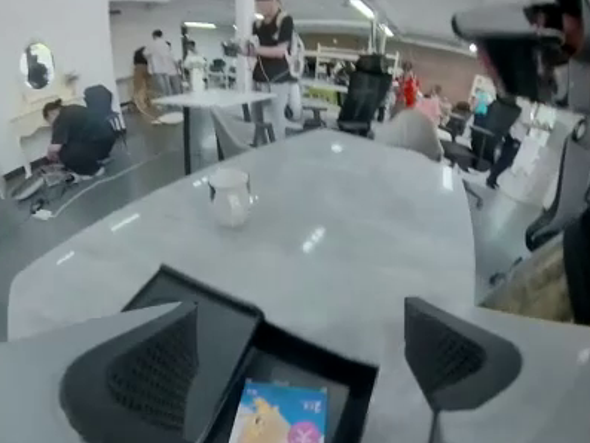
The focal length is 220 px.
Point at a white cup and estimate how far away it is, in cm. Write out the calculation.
Location: (229, 185)
Opposite edges: (211, 199), (250, 196)
Span in the image = √((250 − 211)² + (199 − 196)²) = 39 px
Actual span ≈ 6.7 cm
Distance = focal length × actual span ÷ span in the image = 220 × 6.7 ÷ 39 = 37.8 cm
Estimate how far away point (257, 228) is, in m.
0.431
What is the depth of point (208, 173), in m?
0.586
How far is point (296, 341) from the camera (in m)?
0.213
